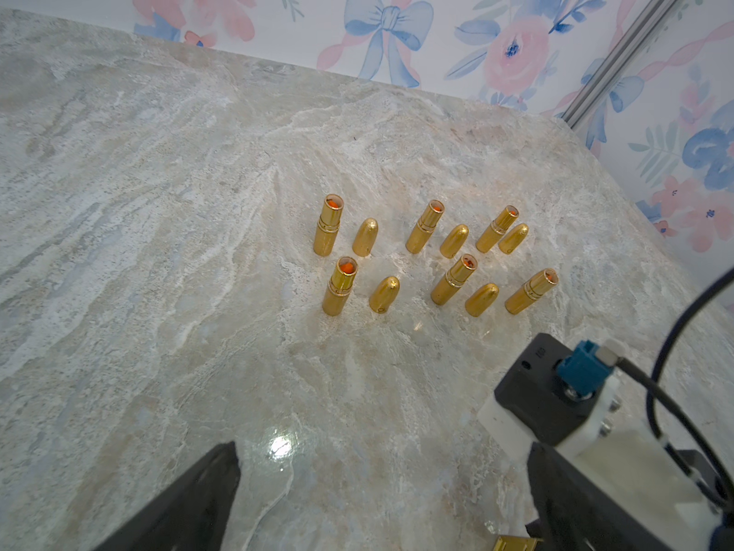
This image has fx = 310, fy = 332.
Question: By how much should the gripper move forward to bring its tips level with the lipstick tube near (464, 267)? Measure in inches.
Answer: Around 7.2 in

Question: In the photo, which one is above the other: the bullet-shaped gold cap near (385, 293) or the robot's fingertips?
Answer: The bullet-shaped gold cap near (385, 293)

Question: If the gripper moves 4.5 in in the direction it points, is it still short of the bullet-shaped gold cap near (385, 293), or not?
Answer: Yes

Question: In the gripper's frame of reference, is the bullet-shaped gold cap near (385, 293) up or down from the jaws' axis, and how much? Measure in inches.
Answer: Down 1.6 in

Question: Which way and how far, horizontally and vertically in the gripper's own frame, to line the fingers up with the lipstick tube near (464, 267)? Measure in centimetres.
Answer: Right 7.1 cm / down 2.5 cm

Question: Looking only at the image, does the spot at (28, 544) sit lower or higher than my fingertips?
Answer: Lower

